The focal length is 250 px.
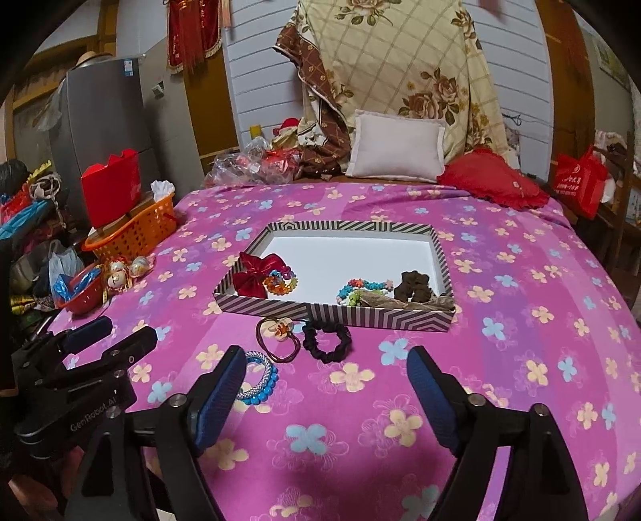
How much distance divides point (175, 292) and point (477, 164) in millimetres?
990

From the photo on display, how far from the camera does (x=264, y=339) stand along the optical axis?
0.31 meters

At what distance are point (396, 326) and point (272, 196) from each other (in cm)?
63.6

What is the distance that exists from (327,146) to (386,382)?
986 mm

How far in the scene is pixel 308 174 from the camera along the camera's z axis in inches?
39.20

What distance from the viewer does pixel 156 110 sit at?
1160 millimetres

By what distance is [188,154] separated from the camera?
1.34 meters

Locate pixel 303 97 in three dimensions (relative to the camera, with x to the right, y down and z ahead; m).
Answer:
(-0.093, -0.897, 0.933)

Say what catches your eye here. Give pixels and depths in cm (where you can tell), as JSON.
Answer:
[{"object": "flower bracelet", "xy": [363, 289]}, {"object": "black scrunchie", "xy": [327, 343], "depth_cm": 29.5}, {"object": "orange basket", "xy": [134, 233], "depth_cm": 51.7}, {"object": "blue bead bracelet", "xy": [259, 379]}, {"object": "charm", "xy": [279, 334], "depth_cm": 30.7}, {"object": "colourful bead bracelet", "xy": [283, 281]}]

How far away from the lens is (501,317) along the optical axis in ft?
0.92

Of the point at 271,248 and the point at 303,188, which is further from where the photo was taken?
the point at 303,188

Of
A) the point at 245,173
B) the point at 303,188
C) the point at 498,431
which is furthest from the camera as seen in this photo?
the point at 245,173

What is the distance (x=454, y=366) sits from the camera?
0.795 feet

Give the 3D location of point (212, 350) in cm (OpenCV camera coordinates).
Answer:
(-14.8, 8.8, 30.1)

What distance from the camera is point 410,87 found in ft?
2.55

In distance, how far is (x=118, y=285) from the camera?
1.416ft

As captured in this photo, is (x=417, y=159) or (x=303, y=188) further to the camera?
(x=417, y=159)

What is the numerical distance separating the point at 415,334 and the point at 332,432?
154mm
